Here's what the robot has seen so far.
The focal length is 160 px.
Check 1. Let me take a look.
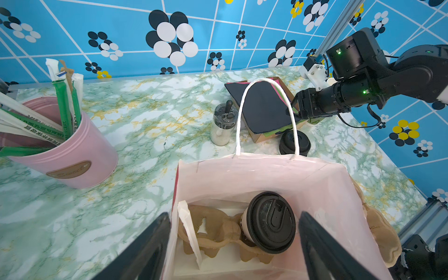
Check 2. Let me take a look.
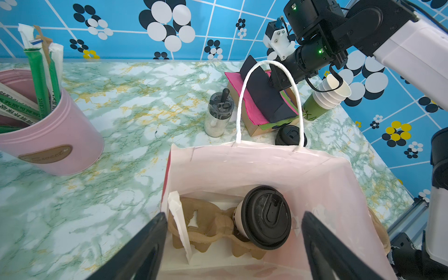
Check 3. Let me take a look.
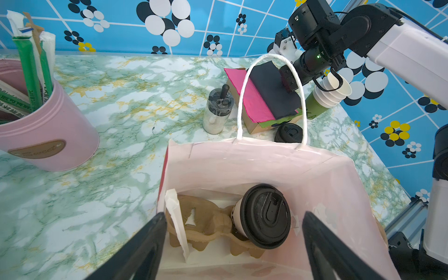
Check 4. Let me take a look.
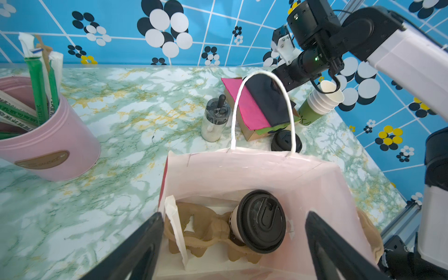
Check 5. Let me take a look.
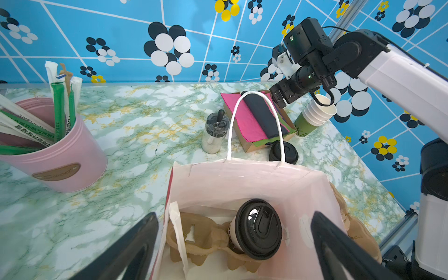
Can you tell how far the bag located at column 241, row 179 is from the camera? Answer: Roughly 9.2 in from the viewpoint.
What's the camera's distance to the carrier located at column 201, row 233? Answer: 13.4 in from the camera.
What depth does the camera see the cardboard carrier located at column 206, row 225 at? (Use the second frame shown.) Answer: Around 12.5 in.
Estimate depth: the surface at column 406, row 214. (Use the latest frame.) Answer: It's roughly 22.7 in from the lens.
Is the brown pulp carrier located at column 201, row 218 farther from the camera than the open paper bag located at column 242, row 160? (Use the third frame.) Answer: Yes.
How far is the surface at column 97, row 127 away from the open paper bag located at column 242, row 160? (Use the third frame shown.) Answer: Around 14.5 in.
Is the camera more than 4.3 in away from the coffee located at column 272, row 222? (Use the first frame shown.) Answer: Yes.
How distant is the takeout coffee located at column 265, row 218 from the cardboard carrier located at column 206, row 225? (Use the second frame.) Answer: The distance is about 5.4 in.
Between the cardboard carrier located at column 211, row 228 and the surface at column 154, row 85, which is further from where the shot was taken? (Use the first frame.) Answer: Probably the surface at column 154, row 85.
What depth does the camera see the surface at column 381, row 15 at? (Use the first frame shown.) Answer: 24.1 in.
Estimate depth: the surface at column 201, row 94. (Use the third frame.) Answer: Estimated at 19.6 in.
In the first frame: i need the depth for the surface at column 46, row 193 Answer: 12.6 in.
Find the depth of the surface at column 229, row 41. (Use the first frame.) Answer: Roughly 23.6 in.
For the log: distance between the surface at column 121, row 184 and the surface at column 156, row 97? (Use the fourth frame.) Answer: Roughly 9.6 in in a straight line.
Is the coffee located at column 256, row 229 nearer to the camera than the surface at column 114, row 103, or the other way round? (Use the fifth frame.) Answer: The coffee located at column 256, row 229 is closer.
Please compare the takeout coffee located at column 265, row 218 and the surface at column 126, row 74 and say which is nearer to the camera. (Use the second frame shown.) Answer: The takeout coffee located at column 265, row 218 is closer.
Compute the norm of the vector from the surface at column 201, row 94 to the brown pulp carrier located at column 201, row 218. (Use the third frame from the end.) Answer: My estimate is 12.9 in.
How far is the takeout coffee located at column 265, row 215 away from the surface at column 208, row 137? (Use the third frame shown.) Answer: Straight line: 9.9 in.
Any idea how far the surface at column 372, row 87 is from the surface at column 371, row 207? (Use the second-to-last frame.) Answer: Around 17.9 in, point to point.
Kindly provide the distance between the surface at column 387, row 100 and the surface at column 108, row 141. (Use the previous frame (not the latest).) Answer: approx 37.8 in
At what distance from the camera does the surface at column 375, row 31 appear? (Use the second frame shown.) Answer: Maybe 8.8 in.
